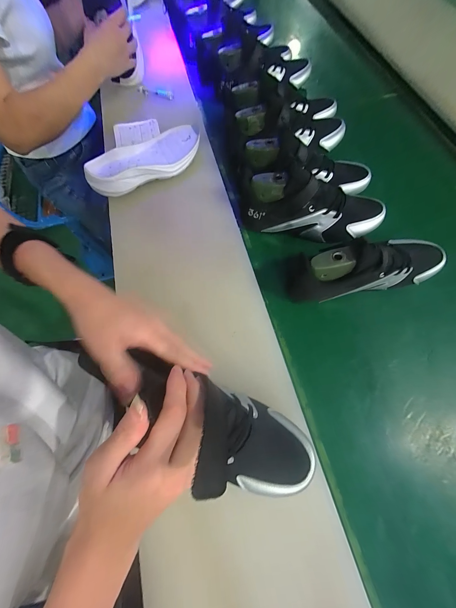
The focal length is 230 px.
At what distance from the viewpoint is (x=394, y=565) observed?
29.7 centimetres

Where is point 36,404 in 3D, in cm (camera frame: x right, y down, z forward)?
(-22.3, 11.7, 26.4)

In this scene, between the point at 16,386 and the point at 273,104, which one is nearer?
the point at 16,386

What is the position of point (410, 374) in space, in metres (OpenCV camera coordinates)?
(0.290, 0.113, 0.362)

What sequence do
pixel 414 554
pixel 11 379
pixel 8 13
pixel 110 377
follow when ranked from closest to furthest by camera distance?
1. pixel 110 377
2. pixel 11 379
3. pixel 414 554
4. pixel 8 13

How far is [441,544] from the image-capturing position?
0.981 ft

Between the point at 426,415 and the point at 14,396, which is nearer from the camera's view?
the point at 14,396

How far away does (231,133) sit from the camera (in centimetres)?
50.9

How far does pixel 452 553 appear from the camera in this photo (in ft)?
0.966

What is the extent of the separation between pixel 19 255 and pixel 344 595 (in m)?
0.522

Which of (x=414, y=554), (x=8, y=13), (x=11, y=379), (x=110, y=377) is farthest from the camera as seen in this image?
(x=8, y=13)

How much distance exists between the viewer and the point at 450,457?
324 millimetres

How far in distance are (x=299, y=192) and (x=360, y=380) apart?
0.328m

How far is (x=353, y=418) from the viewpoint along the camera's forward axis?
347mm

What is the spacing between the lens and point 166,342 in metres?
0.246

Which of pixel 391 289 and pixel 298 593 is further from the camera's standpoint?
pixel 391 289

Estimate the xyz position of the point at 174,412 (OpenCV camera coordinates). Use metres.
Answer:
(-0.041, 0.082, 0.172)

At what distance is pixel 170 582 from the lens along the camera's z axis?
0.258 metres

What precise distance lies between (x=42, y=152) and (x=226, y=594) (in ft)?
3.096

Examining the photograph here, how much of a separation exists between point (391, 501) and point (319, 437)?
0.117 m

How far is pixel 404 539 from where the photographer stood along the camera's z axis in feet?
0.995

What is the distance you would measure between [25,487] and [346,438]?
39.2 cm

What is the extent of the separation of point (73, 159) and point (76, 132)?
7.2 cm
